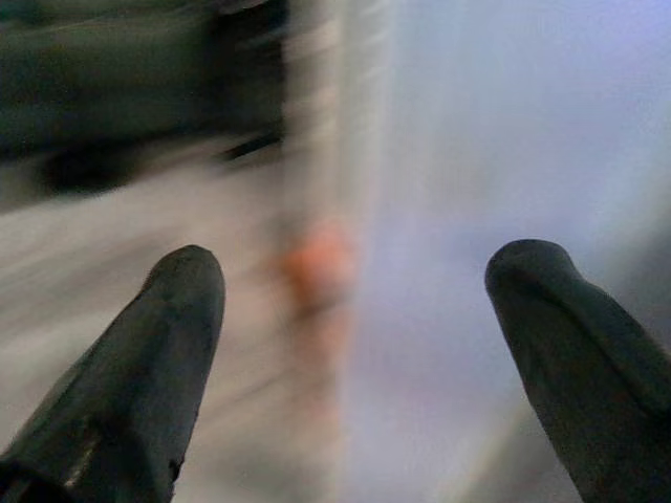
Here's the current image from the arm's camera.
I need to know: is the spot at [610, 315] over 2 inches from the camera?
yes
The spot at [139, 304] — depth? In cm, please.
7.5 centimeters
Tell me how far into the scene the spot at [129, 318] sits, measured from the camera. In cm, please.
7.1 centimeters
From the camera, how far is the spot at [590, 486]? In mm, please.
67 millimeters
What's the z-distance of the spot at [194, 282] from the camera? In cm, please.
8.6 centimeters
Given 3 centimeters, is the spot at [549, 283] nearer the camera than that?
no
